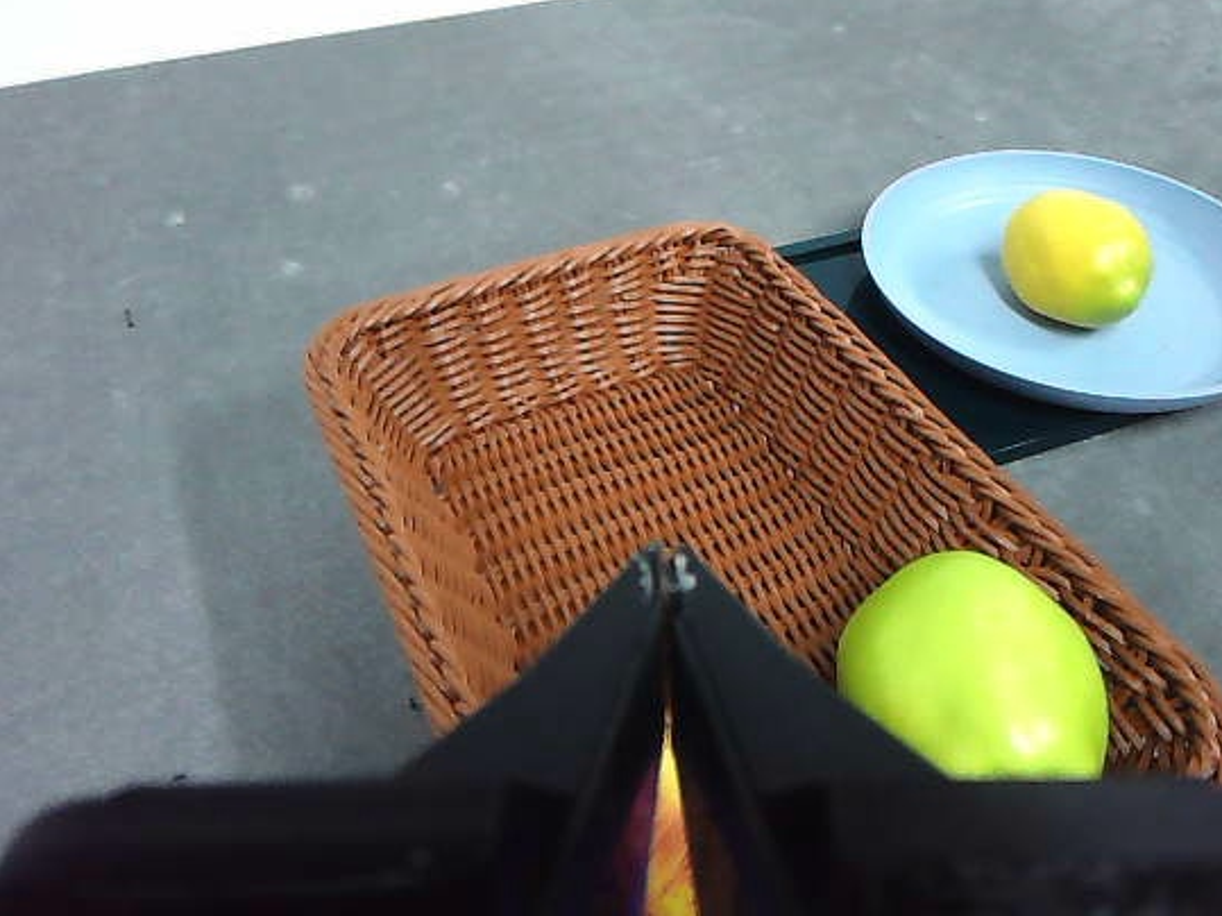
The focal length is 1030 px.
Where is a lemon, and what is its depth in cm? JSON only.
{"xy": [1073, 246], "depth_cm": 45.6}
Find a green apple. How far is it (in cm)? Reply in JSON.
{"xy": [957, 656], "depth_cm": 26.4}
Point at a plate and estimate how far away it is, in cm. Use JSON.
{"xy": [1220, 320], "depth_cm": 48.5}
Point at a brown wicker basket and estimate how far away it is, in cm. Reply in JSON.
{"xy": [536, 418], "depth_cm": 42.4}
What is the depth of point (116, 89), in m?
0.651
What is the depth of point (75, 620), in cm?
36.0
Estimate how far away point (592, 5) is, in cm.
76.5
